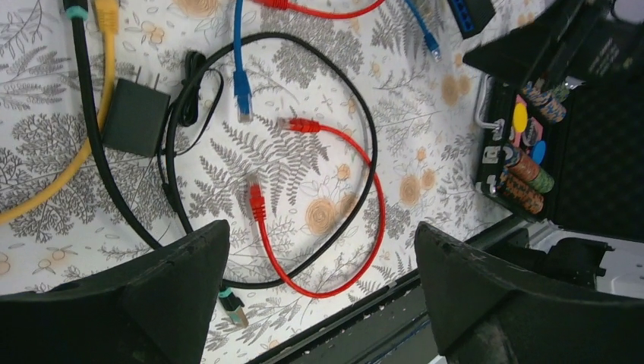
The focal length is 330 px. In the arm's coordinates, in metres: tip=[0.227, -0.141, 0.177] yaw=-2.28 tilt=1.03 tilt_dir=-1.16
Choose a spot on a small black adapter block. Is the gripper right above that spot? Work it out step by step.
Small black adapter block: at (135, 123)
Spot straight below the gripper: (209, 208)
Gap right in the picture ≈ -0.060 m
Gap up in the picture ≈ 0.063 m
Picture right, in the arm's axes = (cos(yaw), sin(yaw)) = (cos(-2.28), sin(-2.28)) = (-0.651, -0.759)
Picture up, in the arm's axes = (-sin(yaw), cos(yaw)) = (0.759, -0.651)
Move = gap right * picture right + gap up * picture up = -0.060 * (-0.651, -0.759) + 0.063 * (0.759, -0.651) = (0.087, 0.005) m
Goal = tip + move = (0.227, -0.141) + (0.087, 0.005) = (0.314, -0.136) m
Distance to move = sqrt(0.087^2 + 0.005^2) = 0.087 m
Lined up (within 0.02 m)? 0.087 >= 0.02, so no
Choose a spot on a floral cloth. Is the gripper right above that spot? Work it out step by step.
Floral cloth: at (70, 239)
Spot straight below the gripper: (209, 208)
Gap right in the picture ≈ -0.098 m
Gap up in the picture ≈ -0.019 m
Picture right, in the arm's axes = (cos(yaw), sin(yaw)) = (cos(-2.28), sin(-2.28)) = (-0.651, -0.759)
Picture up, in the arm's axes = (-sin(yaw), cos(yaw)) = (0.759, -0.651)
Move = gap right * picture right + gap up * picture up = -0.098 * (-0.651, -0.759) + (-0.019) * (0.759, -0.651) = (0.049, 0.087) m
Goal = tip + move = (0.227, -0.141) + (0.049, 0.087) = (0.276, -0.054) m
Distance to move = sqrt(0.049^2 + 0.087^2) = 0.100 m
Lined up (within 0.02 m)? 0.100 >= 0.02, so no
